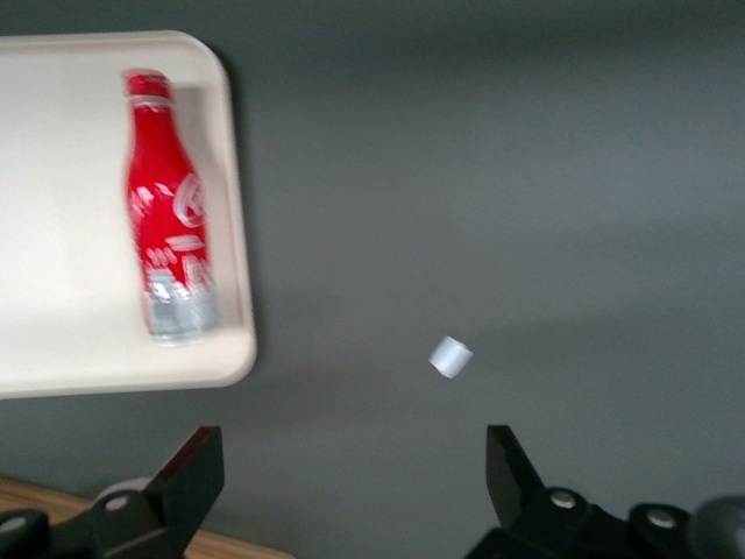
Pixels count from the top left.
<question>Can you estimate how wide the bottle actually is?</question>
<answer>5.2 centimeters</answer>
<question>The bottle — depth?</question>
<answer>32.9 centimeters</answer>
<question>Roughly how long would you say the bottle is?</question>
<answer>19.6 centimeters</answer>
